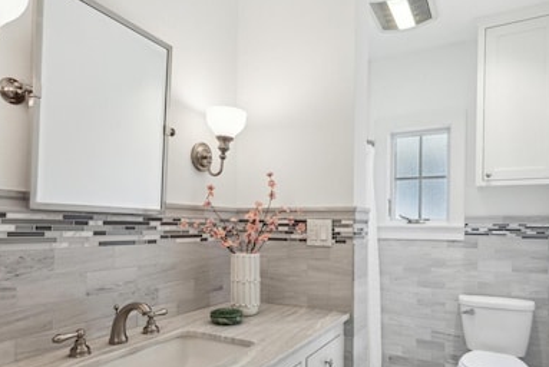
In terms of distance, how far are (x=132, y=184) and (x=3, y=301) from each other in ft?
1.74

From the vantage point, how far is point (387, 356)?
9.00 ft

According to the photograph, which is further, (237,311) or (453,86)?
(453,86)

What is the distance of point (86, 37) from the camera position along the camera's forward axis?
1.20m

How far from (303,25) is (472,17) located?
4.65ft

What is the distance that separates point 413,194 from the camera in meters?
2.92

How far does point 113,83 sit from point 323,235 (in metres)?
1.02

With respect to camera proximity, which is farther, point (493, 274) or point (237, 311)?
point (493, 274)

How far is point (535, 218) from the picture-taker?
95.8 inches

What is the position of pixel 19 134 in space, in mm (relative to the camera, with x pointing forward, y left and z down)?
(1038, 709, -131)

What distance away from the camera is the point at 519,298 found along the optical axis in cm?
239

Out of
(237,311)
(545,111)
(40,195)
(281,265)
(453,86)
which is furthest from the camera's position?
(453,86)

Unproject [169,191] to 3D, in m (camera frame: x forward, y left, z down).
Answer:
(1.54, 0.44, 0.04)

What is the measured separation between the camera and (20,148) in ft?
3.39

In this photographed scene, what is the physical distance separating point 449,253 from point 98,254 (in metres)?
2.36

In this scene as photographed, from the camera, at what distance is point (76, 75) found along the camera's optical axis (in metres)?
1.16

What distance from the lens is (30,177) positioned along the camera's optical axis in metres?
1.01

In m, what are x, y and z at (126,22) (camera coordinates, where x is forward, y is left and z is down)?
(1.35, 0.52, -0.55)

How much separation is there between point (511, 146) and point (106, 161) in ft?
7.64

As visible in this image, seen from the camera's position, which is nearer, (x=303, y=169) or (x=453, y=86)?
(x=303, y=169)

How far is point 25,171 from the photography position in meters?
1.03

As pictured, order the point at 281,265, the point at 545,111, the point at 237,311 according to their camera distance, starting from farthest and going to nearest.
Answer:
the point at 545,111, the point at 281,265, the point at 237,311

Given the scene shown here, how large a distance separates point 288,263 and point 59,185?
102 cm
